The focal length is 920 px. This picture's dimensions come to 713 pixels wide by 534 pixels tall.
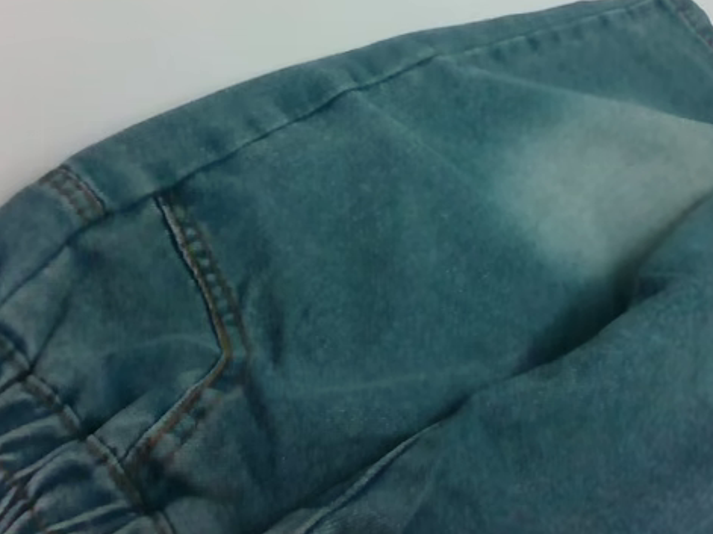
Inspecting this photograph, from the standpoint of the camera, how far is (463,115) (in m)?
0.41

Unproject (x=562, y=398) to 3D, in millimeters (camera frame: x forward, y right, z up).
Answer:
(304, 67, -43)

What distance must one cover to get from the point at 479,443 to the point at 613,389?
0.06m

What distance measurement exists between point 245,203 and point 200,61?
3.06 inches

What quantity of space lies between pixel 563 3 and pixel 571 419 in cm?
28.3

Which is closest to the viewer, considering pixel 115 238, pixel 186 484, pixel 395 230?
pixel 186 484

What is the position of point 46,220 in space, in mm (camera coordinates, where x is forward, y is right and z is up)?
(282, -95, 14)

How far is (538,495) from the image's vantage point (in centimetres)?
29.0

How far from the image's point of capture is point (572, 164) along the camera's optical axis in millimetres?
420

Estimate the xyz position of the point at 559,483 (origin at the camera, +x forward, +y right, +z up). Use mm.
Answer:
(296, 64, -68)

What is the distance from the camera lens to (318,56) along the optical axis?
1.316 ft

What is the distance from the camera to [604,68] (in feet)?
1.57

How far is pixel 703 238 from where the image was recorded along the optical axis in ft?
1.24

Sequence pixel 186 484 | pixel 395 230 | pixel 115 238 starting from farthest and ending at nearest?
pixel 395 230 > pixel 115 238 > pixel 186 484

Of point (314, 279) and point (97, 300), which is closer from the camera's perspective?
point (97, 300)

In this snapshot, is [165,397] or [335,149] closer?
[165,397]

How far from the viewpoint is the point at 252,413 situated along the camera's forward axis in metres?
0.27

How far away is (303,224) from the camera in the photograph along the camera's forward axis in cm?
33.5

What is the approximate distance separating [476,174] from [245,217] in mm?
113

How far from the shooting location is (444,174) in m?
0.38

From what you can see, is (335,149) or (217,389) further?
(335,149)

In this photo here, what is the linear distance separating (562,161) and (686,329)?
0.11 m

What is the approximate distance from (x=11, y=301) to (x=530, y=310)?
0.19 metres
